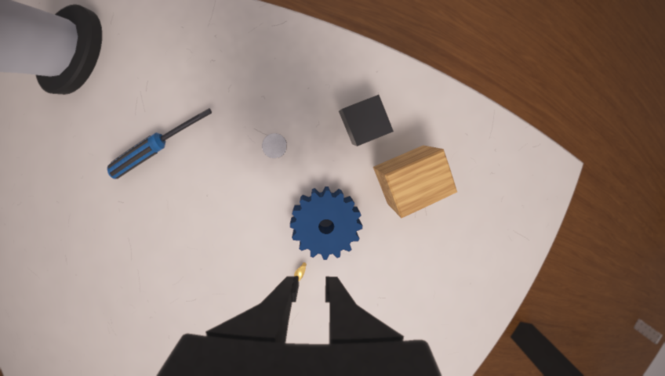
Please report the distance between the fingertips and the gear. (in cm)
7.5 cm

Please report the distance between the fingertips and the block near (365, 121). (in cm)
11.3 cm

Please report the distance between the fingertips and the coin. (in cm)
11.5 cm

